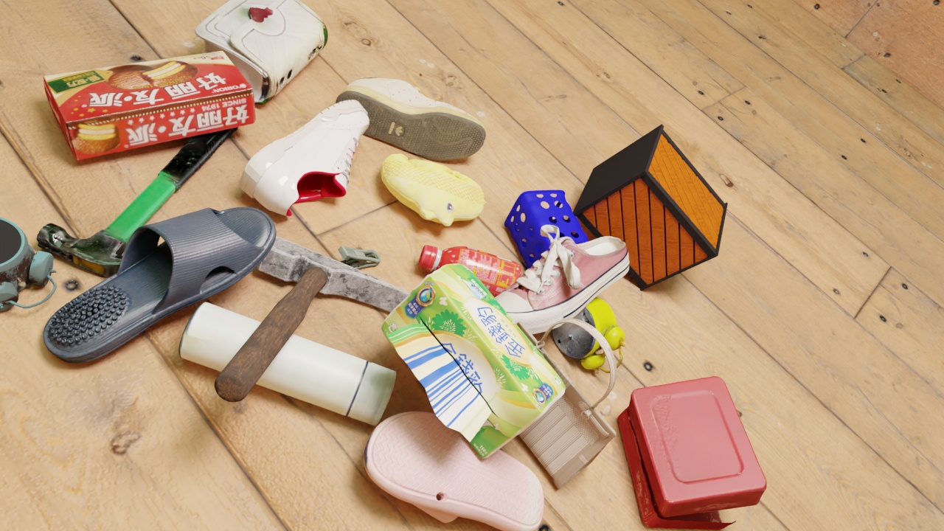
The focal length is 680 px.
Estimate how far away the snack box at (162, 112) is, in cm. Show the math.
Opposite edges: (57, 121), (249, 83)
Real span across the line of sight ≈ 26.4 cm
Apparent span = sqrt((249 - 57)^2 + (121 - 83)^2) = 196 px
Distance from the camera = focal length * real span / apparent span = 680 * 26.4 / 196 = 91.6 cm
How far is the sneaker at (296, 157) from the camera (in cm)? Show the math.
Opposite edges: (242, 190), (367, 112)
Real span across the line of sight ≈ 20.9 cm
Apparent span = sqrt((367 - 242)^2 + (190 - 112)^2) = 147 px
Distance from the camera = focal length * real span / apparent span = 680 * 20.9 / 147 = 96.7 cm
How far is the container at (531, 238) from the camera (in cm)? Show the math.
Opposite edges: (521, 193), (548, 249)
Real span across the line of sight ≈ 9.4 cm
Apparent span = sqrt((548 - 521)^2 + (249 - 193)^2) = 62 px
Distance from the camera = focal length * real span / apparent span = 680 * 9.4 / 62 = 103.1 cm
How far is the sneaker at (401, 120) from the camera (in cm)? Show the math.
Opposite edges: (340, 93), (481, 147)
Real span across the line of sight ≈ 24.6 cm
Apparent span = sqrt((481 - 340)^2 + (147 - 93)^2) = 151 px
Distance from the camera = focal length * real span / apparent span = 680 * 24.6 / 151 = 110.8 cm
